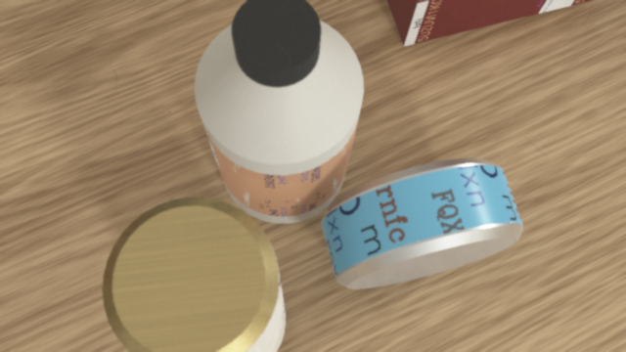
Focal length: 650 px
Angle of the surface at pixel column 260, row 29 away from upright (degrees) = 90
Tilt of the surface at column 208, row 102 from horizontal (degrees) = 53
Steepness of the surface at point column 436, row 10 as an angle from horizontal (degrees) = 90
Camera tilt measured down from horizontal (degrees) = 72
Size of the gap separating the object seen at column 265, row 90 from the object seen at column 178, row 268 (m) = 0.027
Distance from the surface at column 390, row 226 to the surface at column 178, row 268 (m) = 0.094
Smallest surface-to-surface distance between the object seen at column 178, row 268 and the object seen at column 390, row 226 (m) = 0.025
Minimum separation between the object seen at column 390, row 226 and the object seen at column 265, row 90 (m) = 0.010
